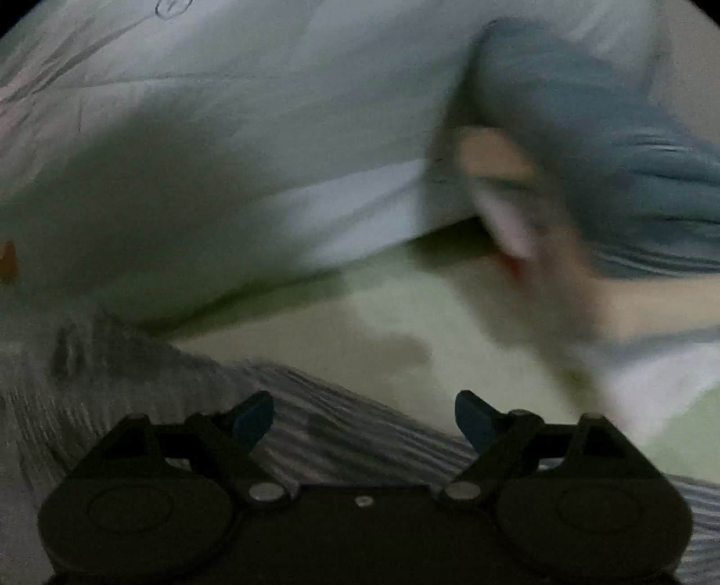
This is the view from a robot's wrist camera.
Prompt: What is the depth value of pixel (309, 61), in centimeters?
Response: 17.9 centimeters.

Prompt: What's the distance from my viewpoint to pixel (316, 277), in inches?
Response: 13.9 inches.

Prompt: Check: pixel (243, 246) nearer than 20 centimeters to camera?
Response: No.

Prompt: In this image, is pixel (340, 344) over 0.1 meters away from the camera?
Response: Yes.

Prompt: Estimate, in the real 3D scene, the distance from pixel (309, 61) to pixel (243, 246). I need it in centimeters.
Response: 17.8 centimeters.

